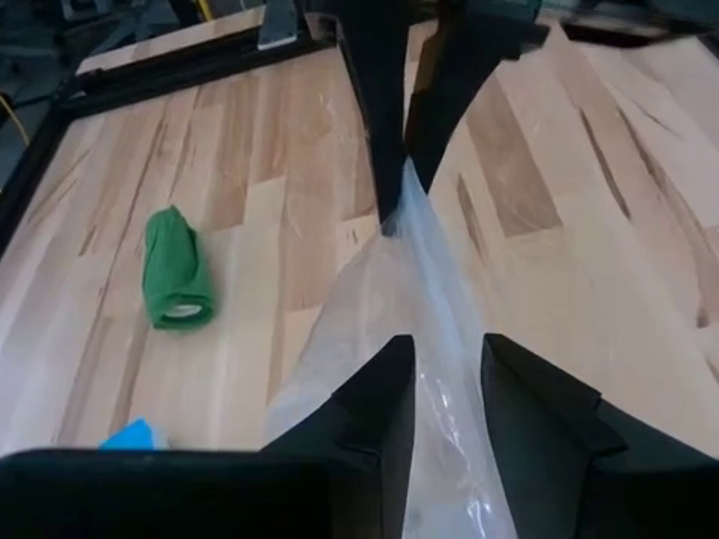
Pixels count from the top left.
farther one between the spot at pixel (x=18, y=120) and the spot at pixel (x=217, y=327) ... the spot at pixel (x=18, y=120)
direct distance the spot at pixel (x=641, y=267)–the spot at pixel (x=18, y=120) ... 356 centimeters
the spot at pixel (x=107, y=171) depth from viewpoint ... 58 centimeters
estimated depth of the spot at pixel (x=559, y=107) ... 44 centimeters
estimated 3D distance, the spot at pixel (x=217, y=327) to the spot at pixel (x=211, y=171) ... 20 centimeters
